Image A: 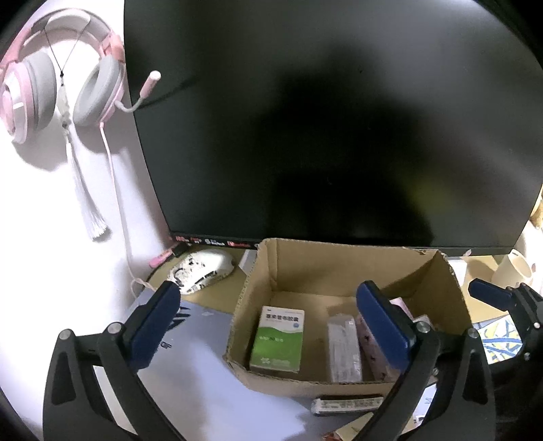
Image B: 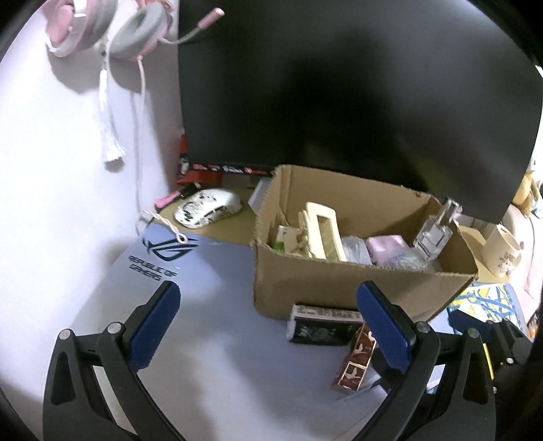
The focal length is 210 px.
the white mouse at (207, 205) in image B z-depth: 321 millimetres
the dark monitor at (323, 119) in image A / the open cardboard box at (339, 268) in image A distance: 175 millimetres
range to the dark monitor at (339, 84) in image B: 183 millimetres
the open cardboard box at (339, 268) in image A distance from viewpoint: 246 millimetres
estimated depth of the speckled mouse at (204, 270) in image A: 309 millimetres
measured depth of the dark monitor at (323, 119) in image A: 155 millimetres
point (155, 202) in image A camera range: 385 millimetres
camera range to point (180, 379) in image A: 185 millimetres
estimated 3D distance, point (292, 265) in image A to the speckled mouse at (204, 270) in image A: 140 millimetres
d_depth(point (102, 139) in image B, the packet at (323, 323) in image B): 46 millimetres
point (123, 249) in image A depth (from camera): 302 millimetres
